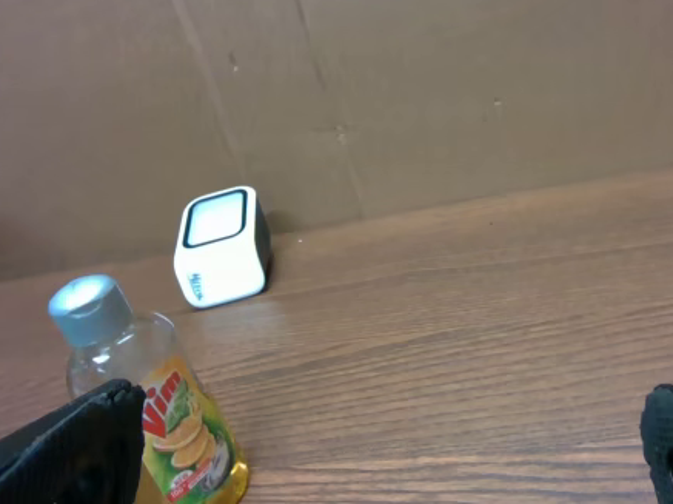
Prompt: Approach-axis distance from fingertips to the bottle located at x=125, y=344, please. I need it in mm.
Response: about 135 mm

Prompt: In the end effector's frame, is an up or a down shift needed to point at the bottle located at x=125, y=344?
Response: down

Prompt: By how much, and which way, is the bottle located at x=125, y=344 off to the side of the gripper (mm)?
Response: left: 145 mm

